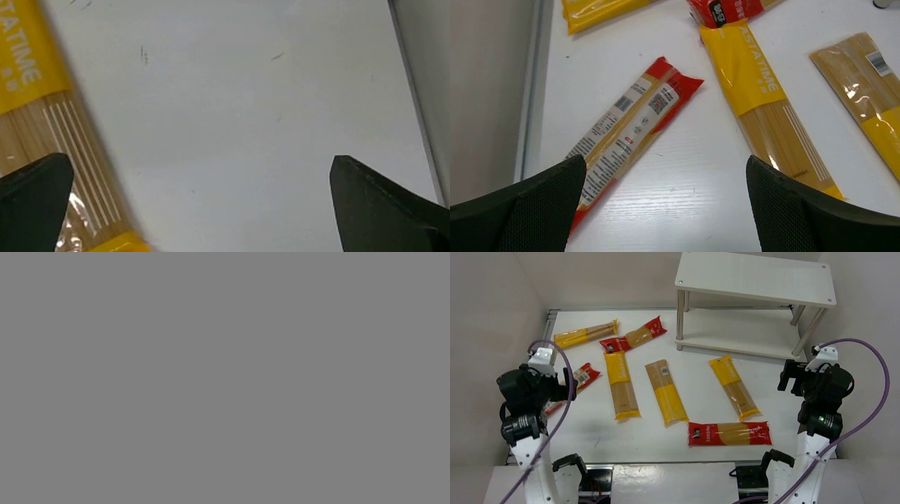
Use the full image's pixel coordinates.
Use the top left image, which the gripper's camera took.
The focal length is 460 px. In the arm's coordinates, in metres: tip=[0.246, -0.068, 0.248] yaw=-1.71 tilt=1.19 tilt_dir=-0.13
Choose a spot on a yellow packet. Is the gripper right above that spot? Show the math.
Yellow packet: pixel (37, 121)
Spot straight below the gripper: (212, 218)
Error right in the picture ≈ -0.142 m
Error up in the picture ≈ 0.073 m
Picture right, in the arm's axes = (cos(yaw), sin(yaw)) = (cos(-1.71), sin(-1.71)) = (-0.139, -0.990)
Picture up, in the arm's axes = (-sin(yaw), cos(yaw)) = (0.990, -0.139)
Move = error right × picture right + error up × picture up = -0.142 × (-0.139, -0.990) + 0.073 × (0.990, -0.139) = (0.092, 0.130) m
Target = tip + move = (0.246, -0.068) + (0.092, 0.130) = (0.338, 0.062) m
Length of the move = √(0.092² + 0.130²) = 0.159 m
Lined up (within 0.02 m)? 0.159 ≥ 0.02, so no
